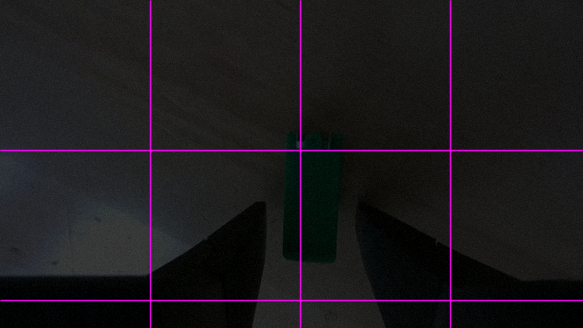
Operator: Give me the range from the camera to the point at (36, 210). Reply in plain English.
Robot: It's 128 mm away.
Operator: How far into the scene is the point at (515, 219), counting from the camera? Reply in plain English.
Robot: It's roughly 102 mm from the lens.
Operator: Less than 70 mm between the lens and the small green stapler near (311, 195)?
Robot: no
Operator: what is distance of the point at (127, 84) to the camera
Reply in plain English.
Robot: Around 100 mm.
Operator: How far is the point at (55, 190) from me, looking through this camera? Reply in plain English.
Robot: 123 mm, roughly.
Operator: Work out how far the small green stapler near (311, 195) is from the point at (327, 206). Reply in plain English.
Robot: I get 5 mm.
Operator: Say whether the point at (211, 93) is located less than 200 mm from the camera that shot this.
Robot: yes
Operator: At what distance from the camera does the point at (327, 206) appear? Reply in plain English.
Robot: Around 84 mm.
